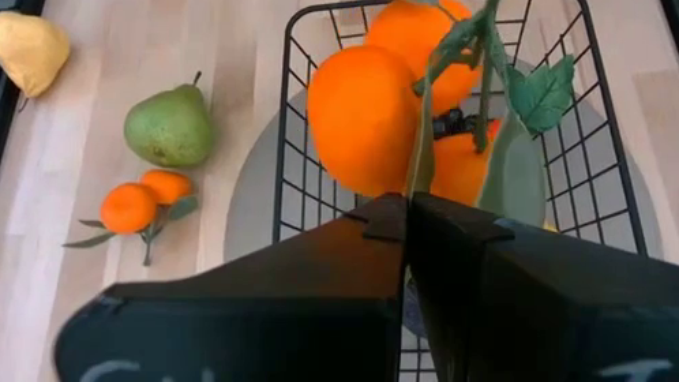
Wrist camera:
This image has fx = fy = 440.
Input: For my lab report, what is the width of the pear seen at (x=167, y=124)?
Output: Approximately 0.079 m.
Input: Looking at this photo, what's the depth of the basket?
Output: Approximately 0.458 m.
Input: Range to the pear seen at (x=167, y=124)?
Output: Approximately 0.392 m.
